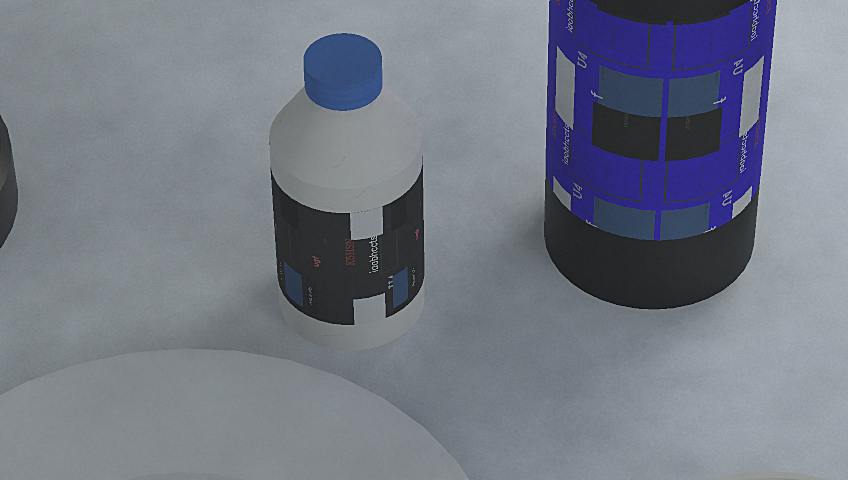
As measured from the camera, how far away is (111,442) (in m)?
1.177

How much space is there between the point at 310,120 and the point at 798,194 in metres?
0.240

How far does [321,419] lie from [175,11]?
27.1 centimetres

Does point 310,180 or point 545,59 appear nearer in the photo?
point 310,180

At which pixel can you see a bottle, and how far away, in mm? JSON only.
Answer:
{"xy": [348, 201], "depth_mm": 1164}

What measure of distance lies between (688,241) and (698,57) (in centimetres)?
9.8

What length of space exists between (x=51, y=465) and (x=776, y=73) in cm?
38.0

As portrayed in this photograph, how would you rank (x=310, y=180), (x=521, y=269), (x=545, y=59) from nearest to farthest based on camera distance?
(x=310, y=180)
(x=521, y=269)
(x=545, y=59)

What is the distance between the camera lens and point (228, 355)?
119.7cm

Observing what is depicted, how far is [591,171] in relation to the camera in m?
1.195

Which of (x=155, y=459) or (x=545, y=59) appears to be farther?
(x=545, y=59)

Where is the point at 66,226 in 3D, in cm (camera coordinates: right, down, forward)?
(-15.0, -0.6, 127.5)

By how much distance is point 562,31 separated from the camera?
1164mm

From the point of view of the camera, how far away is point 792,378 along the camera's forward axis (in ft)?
3.968

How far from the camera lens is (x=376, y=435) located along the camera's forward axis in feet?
3.838

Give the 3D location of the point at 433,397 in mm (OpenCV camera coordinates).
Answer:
(4, 63, 1204)

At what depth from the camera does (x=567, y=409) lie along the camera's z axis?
1.199m

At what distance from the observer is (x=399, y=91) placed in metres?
1.333
